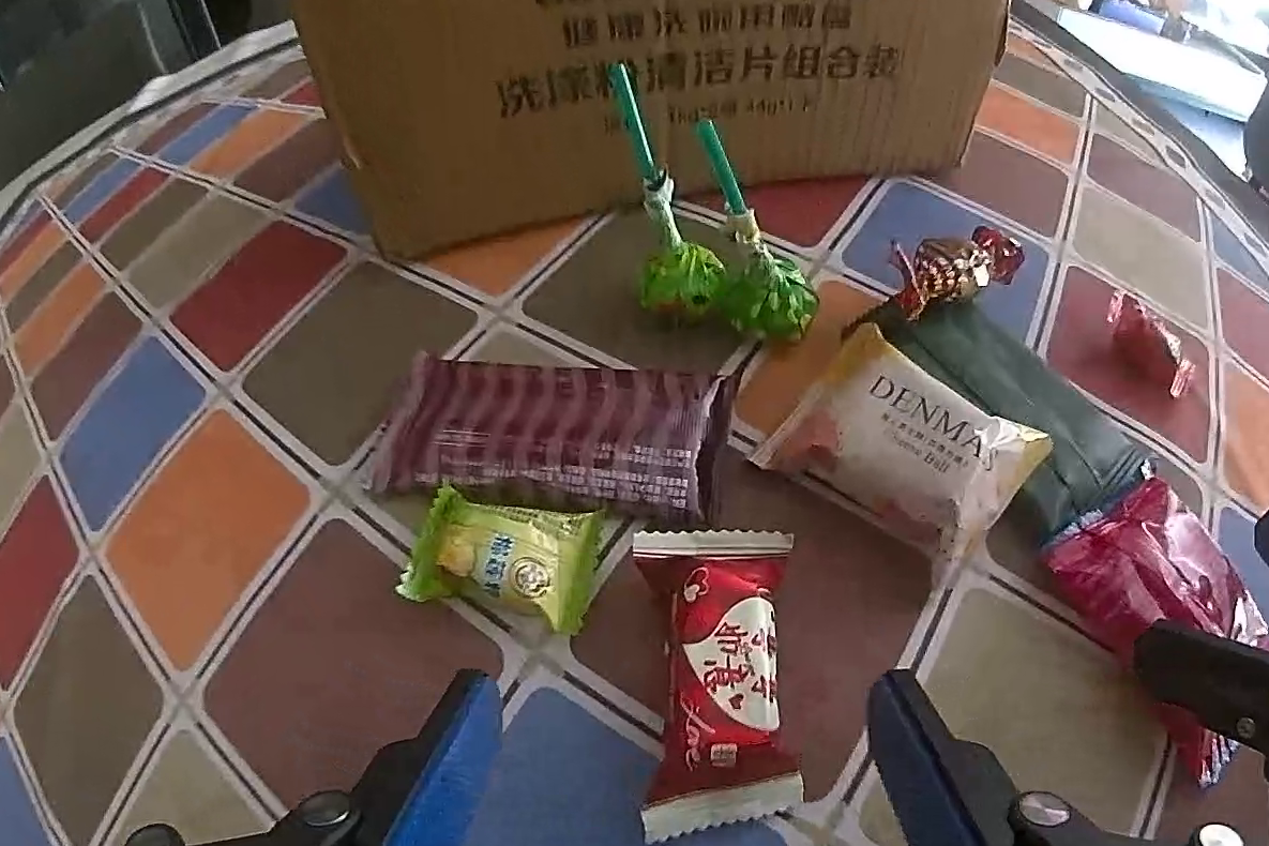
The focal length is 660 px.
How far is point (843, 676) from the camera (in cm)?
14.1
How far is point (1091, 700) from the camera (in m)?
0.14
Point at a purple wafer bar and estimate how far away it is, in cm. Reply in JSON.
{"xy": [528, 436], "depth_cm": 16.2}
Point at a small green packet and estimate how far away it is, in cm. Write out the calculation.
Pixel: (528, 557)
Edges: (417, 537), (592, 575)
Size in pixels = sqrt((592 - 417)^2 + (575 - 537)^2) = 179 px
Physical size: about 4.2 cm
Depth = focal length * physical size / size in pixels = 660 * 4.2 / 179 = 15.5 cm
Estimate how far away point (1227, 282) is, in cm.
21.2
